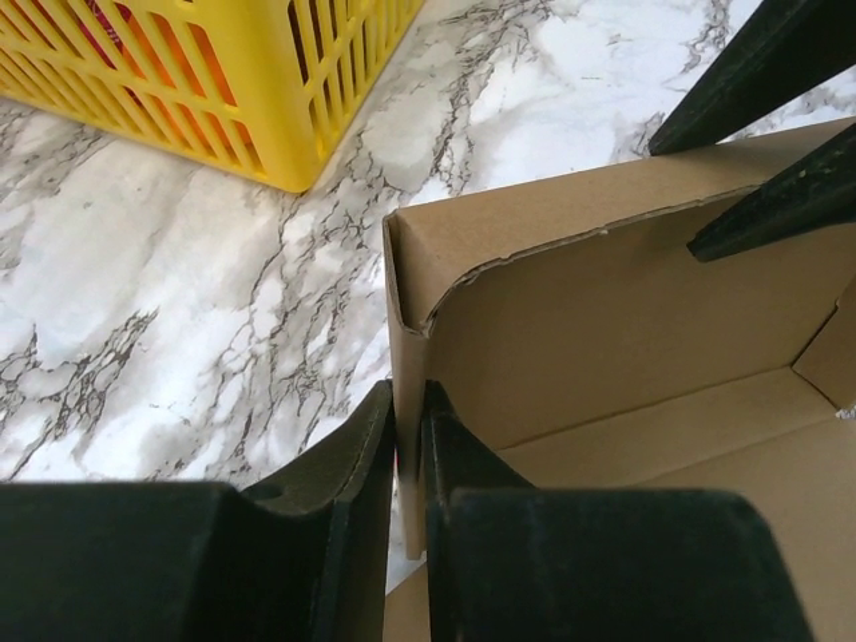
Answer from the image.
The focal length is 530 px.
Operator: Quick one: depth of the yellow basket @ (250, 87), in inches?
Robot: about 7.9 inches
Operator: Quick one: depth of the box @ (610, 360), in inches?
Robot: about 7.5 inches
Operator: lateral offset of the box @ (610, 360) from the gripper fingers, in inches?
Robot: 2.8 inches to the right
Operator: If the gripper were to line up with the yellow basket @ (250, 87), would it shift left or right?
Robot: left
